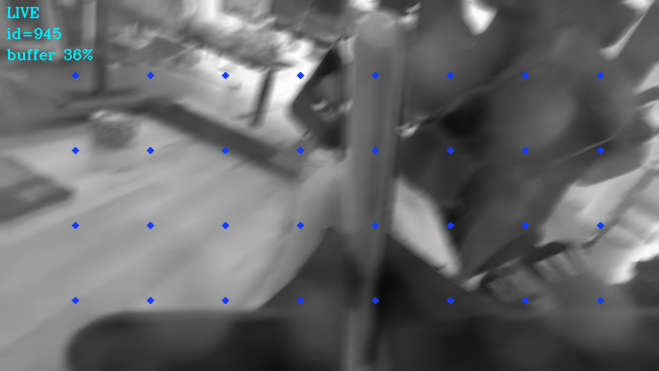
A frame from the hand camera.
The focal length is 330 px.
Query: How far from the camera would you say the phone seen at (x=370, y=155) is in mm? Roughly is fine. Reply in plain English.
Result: Roughly 69mm from the viewpoint.
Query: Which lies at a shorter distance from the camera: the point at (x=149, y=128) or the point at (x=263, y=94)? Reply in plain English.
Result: The point at (x=149, y=128) is closer.
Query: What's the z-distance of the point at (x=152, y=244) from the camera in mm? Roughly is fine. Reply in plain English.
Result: Maybe 375mm.
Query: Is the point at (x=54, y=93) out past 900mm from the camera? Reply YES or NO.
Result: YES.
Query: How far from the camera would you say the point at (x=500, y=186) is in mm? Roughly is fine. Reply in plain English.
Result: The depth is 168mm.
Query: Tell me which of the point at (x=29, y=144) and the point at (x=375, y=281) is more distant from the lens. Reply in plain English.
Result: The point at (x=29, y=144) sits farther back.
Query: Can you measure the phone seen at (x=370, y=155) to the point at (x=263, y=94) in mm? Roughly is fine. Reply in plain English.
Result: About 2705mm.
